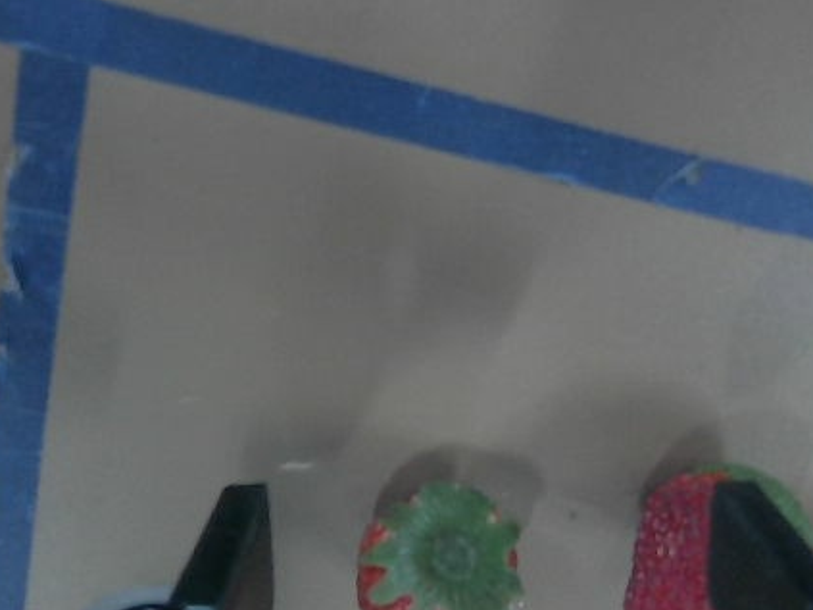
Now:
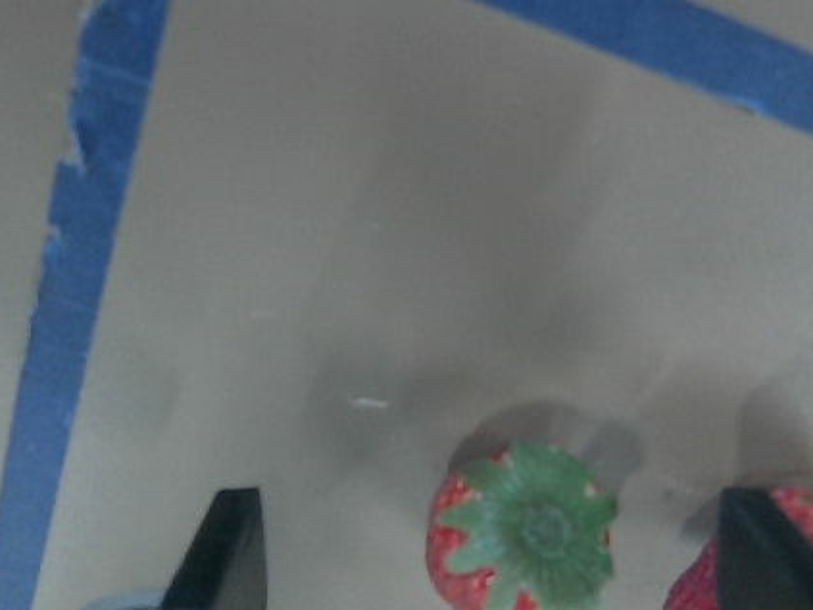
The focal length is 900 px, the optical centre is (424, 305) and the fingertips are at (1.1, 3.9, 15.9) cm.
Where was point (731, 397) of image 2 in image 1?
[607, 421]
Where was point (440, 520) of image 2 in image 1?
[363, 560]
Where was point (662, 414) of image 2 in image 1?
[551, 445]
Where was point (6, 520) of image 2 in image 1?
out of view
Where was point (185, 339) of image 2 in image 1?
[124, 430]
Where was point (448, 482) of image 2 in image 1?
[371, 526]
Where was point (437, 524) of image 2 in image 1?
[361, 564]
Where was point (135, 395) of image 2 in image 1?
[87, 484]
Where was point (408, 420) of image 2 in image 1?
[331, 476]
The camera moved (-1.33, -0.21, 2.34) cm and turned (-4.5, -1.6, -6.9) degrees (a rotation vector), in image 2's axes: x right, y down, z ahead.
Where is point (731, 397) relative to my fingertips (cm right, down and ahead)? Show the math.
Match in image 1: (607, 421)
Lens distortion: small
Corrected for the turn = (607, 421) rotated by (4.5, 1.6, 6.9) degrees = (621, 373)
Parallax in x = 621 − 731 = -110 px
Pixels from centre = 621 − 424 = 197 px
Depth = (focal length × move right − pixels from centre × move ahead) / parallax = (900 × (-1.33) − 197 × 2.34) / (-110) = (-1197 − 460.98) / (-110) = -1657.98 / (-110) = 15.1 cm
Right of the camera = (x − centre x) × depth / focal length = (731 − 424) × 15.1 / 900 = 5.2 cm
Down from the camera = (y − centre y) × depth / focal length = (397 − 305) × 15.1 / 900 = 1.5 cm
Offset = (right, down, depth) − fingertips = (5.2, 1.5, 15.1) − (1.1, 3.9, 15.9) = (4.1, -2.4, -0.8) cm
Is that point where the fingertips would close? no
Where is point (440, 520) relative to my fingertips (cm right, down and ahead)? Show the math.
Match in image 1: (363, 560)
Lens distortion: small
Corrected for the turn = (363, 560) rotated by (4.5, 1.6, 6.9) degrees = (364, 477)
Parallax in x = 364 − 440 = -76 px
Pixels from centre = 364 − 424 = -60 px
Depth = (focal length × move right − pixels from centre × move ahead) / parallax = (900 × (-1.33) − (-60) × 2.34) / (-76) = (-1197 − (-140.4)) / (-76) = -1056.6 / (-76) = 13.9 cm
Right of the camera = (x − centre x) × depth / focal length = (440 − 424) × 13.9 / 900 = 0.2 cm
Down from the camera = (y − centre y) × depth / focal length = (520 − 305) × 13.9 / 900 = 3.3 cm
Offset = (right, down, depth) − fingertips = (0.2, 3.3, 13.9) − (1.1, 3.9, 15.9) = (-0.9, -0.6, -2.0) cm
Is that point where the fingertips would close? yes
